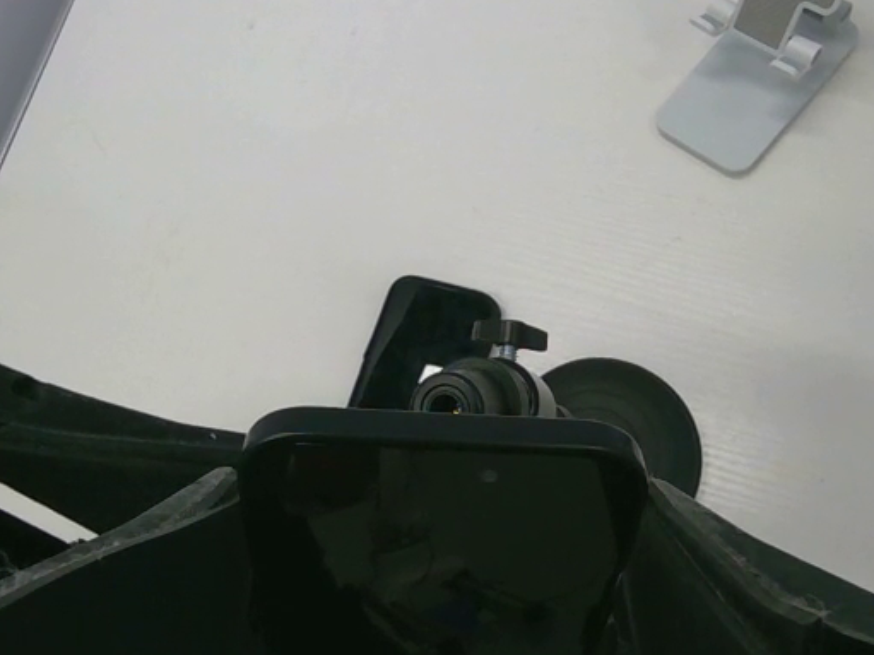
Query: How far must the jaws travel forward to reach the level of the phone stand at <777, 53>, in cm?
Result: About 30.5cm along the axis.
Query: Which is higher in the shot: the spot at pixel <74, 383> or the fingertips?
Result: In the shot, the spot at pixel <74, 383> appears higher than the fingertips.
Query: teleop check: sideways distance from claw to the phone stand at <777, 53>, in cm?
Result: Should be 17.3cm to the right.
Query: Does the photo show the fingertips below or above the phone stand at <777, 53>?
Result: The fingertips appear below the phone stand at <777, 53> in the photo.
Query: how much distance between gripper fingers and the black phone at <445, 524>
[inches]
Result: About 0.8in straight-line.
